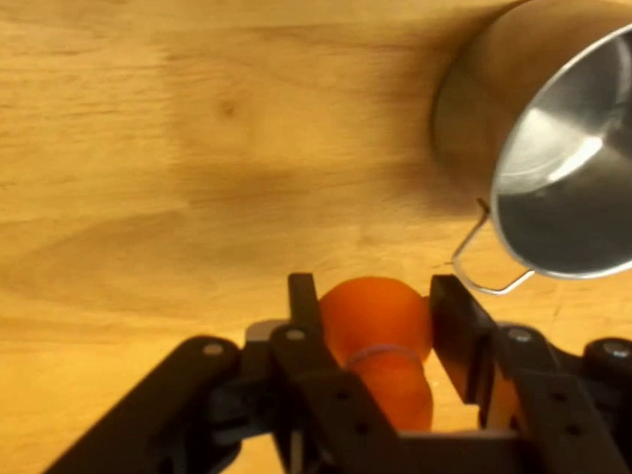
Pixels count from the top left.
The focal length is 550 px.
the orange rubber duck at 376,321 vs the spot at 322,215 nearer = the orange rubber duck at 376,321
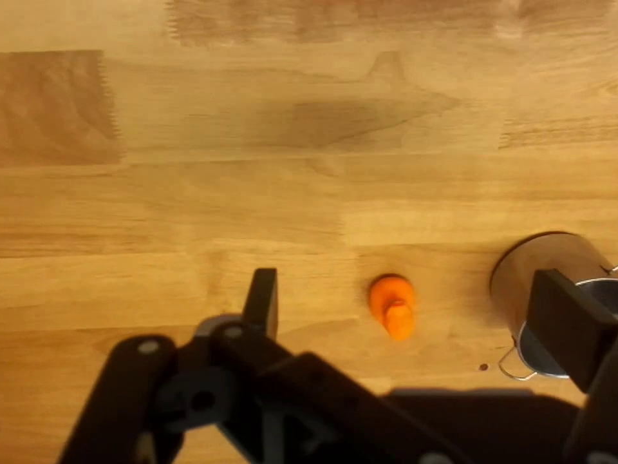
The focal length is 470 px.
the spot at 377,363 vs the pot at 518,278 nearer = the pot at 518,278
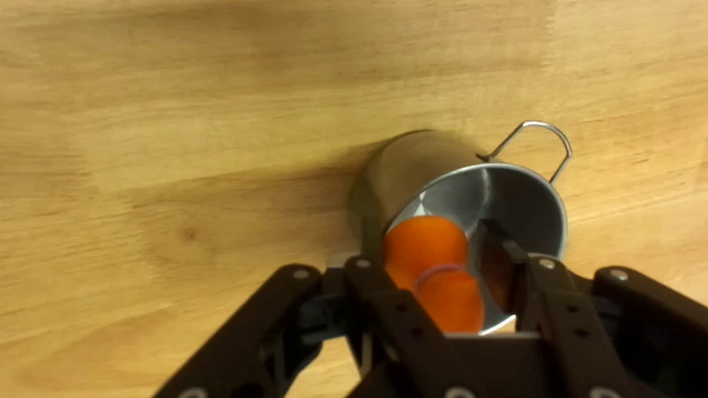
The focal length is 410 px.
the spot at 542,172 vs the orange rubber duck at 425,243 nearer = the orange rubber duck at 425,243
